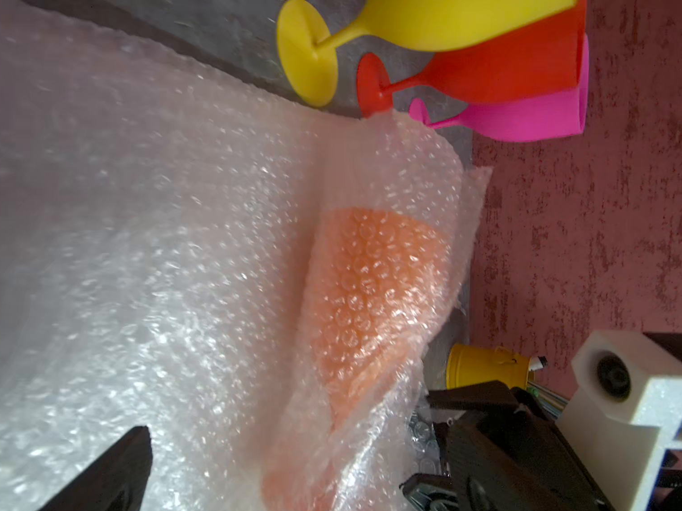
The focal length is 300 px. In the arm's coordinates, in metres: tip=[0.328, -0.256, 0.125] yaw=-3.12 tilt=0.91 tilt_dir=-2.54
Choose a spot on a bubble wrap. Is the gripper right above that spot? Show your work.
Bubble wrap: at (101, 200)
Where the gripper would land: (177, 371)
Gap right in the picture ≈ -0.032 m
Gap up in the picture ≈ 0.077 m
Picture right, in the arm's axes = (cos(yaw), sin(yaw)) = (cos(-3.12), sin(-3.12)) = (-1.000, -0.022)
Picture up, in the arm's axes = (-sin(yaw), cos(yaw)) = (0.022, -1.000)
Move = gap right × picture right + gap up × picture up = -0.032 × (-1.000, -0.022) + 0.077 × (0.022, -1.000) = (0.034, -0.076) m
Target = tip + move = (0.328, -0.256) + (0.034, -0.076) = (0.362, -0.332) m
Distance to move = √(0.034² + (-0.076)²) = 0.083 m
Lined up (within 0.02 m)? 0.083 ≥ 0.02, so no
